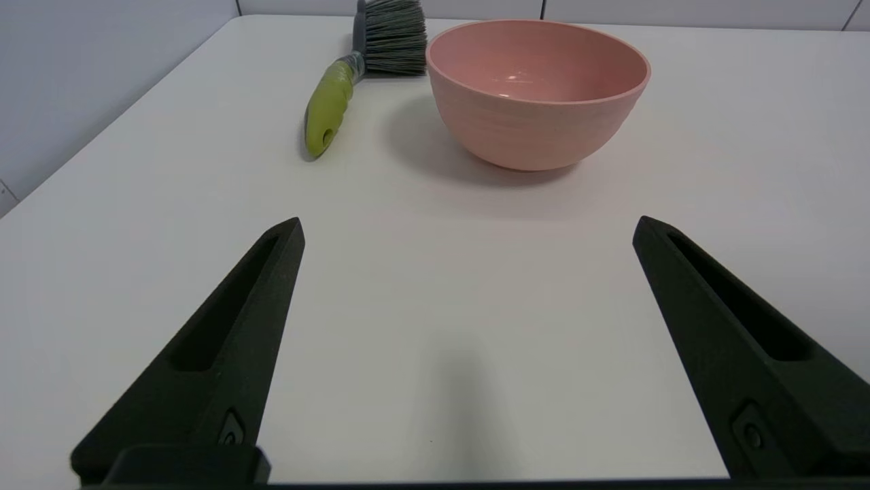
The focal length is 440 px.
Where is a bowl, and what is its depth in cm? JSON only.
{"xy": [539, 80], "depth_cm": 36.1}
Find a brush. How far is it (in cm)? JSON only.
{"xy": [388, 53], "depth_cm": 42.2}
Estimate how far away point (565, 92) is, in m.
0.355
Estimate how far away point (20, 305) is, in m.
0.228
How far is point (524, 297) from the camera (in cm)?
23.6
